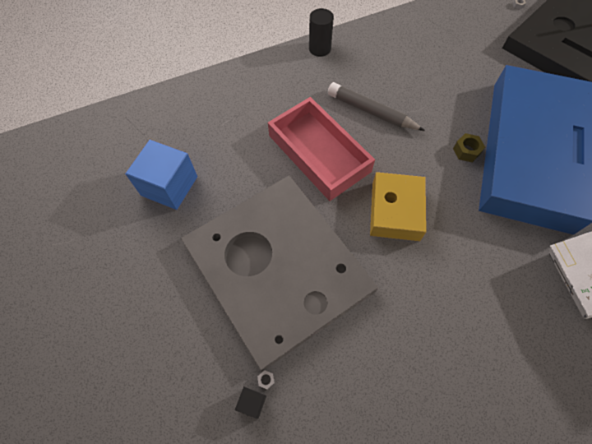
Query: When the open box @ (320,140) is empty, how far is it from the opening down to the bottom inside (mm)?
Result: 19
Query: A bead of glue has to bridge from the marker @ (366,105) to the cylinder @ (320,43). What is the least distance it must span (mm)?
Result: 55
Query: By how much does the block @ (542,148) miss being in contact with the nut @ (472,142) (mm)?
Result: 5
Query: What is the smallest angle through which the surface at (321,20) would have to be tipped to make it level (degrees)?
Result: 1
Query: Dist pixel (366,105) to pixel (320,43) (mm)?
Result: 103
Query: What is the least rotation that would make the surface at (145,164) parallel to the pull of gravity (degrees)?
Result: 90
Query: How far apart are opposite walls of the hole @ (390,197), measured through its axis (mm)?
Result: 12
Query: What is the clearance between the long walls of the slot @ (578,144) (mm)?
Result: 11
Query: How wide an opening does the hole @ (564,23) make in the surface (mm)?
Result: 26
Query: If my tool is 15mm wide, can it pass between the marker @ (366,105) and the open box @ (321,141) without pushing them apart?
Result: Yes
